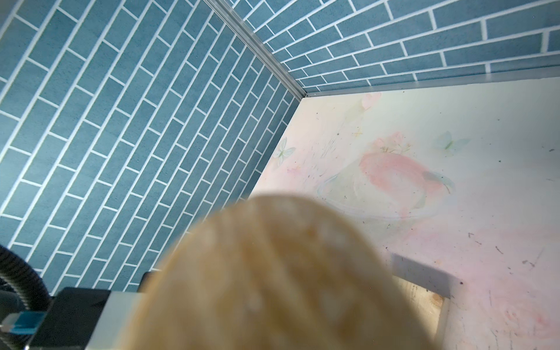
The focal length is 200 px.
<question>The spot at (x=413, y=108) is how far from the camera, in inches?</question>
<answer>Depth: 17 in.</answer>
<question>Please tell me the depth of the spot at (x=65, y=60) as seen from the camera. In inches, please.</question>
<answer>It's about 19 in away.</answer>
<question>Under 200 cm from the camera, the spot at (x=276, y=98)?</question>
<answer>yep</answer>
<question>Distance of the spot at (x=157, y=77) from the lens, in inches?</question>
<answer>Maybe 23 in.</answer>
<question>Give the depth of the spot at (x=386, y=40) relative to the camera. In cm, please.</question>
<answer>I'd estimate 42 cm.</answer>
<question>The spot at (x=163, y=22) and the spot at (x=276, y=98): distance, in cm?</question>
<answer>41 cm</answer>
